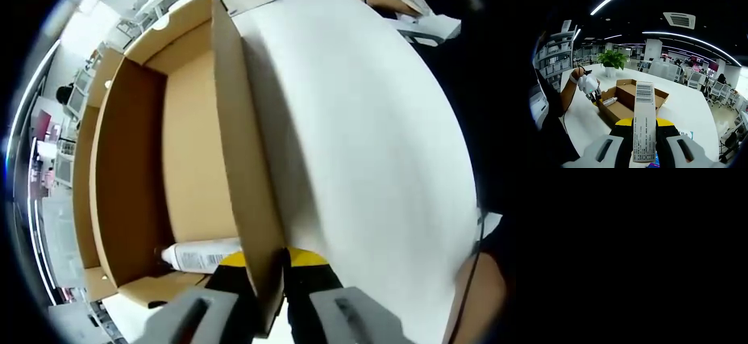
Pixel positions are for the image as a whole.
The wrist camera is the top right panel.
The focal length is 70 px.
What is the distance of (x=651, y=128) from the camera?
0.08 metres

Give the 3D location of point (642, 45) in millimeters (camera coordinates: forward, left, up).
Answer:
(5232, -52, 3151)

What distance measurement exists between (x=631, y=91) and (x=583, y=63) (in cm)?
590.0

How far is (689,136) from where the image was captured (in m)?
0.19

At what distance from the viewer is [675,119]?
359 millimetres

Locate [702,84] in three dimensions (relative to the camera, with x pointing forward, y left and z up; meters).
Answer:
(2.820, -3.137, 0.068)

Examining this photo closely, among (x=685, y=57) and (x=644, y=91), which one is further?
(x=685, y=57)

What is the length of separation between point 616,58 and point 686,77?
2.47 metres

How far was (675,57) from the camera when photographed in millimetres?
5015

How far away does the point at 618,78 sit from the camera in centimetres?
85.2

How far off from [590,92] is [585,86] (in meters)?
0.04

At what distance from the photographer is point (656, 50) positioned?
527.2cm

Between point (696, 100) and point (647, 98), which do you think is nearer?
point (647, 98)

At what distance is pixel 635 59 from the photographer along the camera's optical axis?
5.56 m

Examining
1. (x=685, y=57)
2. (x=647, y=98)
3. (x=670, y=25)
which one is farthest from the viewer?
(x=685, y=57)

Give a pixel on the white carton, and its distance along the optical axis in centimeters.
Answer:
[644,122], 8.2 centimeters

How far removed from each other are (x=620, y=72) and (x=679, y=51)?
553.7cm

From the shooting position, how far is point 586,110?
0.32 m
